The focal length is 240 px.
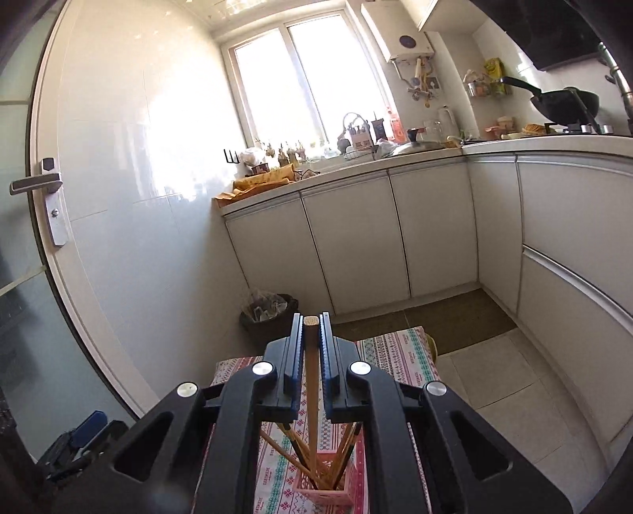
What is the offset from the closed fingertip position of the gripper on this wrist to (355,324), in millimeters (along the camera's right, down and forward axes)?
(224, 286, 1080)

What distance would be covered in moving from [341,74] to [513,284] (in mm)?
1658

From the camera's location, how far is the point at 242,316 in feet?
3.462

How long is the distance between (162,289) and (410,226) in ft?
3.279

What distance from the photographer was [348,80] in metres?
1.353

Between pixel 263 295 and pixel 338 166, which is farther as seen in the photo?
pixel 338 166

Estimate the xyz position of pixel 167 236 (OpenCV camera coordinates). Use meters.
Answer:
(-0.484, -0.086, 0.715)

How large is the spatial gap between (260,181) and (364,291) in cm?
77.9

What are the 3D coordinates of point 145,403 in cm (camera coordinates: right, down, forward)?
(-34.5, 29.4, 35.2)

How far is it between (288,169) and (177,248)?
68.0 cm

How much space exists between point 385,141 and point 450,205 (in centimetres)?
60.4

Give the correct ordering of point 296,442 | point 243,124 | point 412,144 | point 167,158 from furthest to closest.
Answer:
1. point 243,124
2. point 412,144
3. point 167,158
4. point 296,442

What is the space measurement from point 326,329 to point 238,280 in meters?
1.096

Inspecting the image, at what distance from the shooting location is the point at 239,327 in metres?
1.031

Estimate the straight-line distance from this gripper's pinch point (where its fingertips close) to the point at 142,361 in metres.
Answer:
0.613

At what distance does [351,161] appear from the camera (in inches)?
53.66

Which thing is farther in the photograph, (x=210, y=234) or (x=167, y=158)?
(x=210, y=234)

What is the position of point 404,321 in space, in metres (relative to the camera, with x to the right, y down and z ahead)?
(0.455, 0.293, 1.110)

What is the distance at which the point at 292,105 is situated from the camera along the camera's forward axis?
147.3 cm

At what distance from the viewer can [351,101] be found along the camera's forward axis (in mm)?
1406

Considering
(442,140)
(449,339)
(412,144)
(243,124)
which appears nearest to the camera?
(449,339)

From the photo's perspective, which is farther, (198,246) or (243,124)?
(243,124)

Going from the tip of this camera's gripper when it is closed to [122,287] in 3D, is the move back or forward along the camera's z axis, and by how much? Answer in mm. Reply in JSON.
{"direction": "forward", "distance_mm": 361}

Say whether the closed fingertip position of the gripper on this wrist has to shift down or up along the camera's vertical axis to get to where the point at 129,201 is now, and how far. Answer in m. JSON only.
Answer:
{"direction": "up", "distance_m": 0.217}

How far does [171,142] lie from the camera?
0.778 metres

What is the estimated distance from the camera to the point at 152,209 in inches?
25.72

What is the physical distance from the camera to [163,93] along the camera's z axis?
711mm
